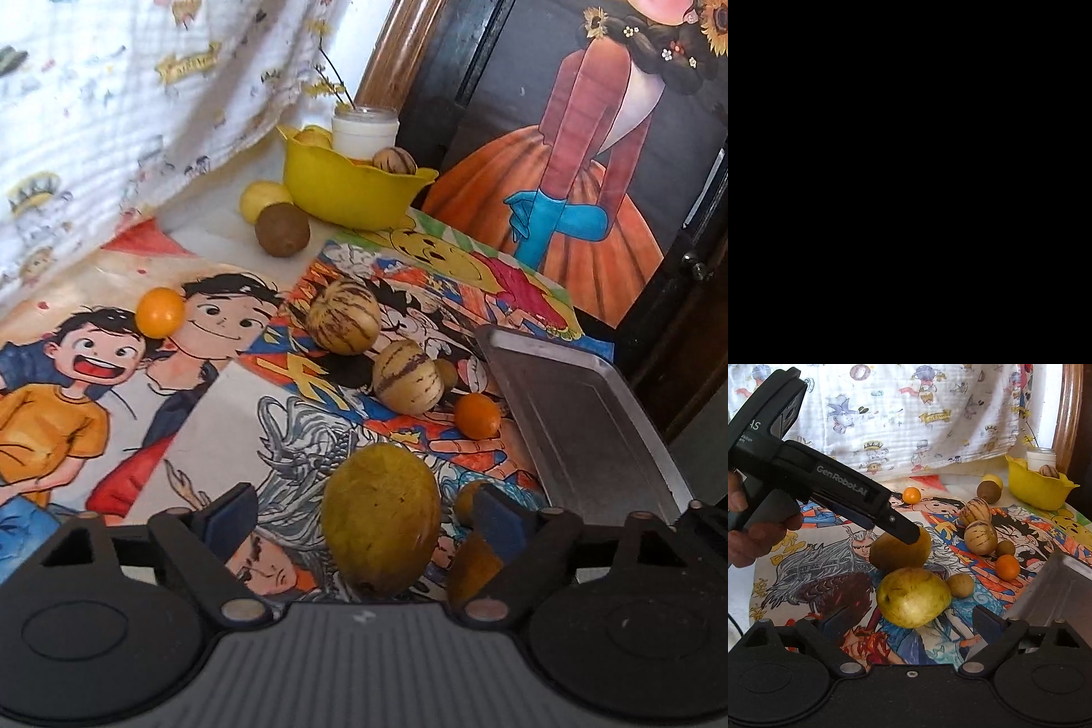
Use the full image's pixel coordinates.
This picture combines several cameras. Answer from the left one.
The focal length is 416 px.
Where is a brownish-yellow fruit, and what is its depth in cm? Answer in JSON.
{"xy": [382, 527], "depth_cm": 15.4}
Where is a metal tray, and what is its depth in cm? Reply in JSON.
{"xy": [594, 415], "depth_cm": 37.1}
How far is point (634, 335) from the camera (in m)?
0.952
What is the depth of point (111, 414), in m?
0.194
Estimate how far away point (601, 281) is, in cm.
88.3
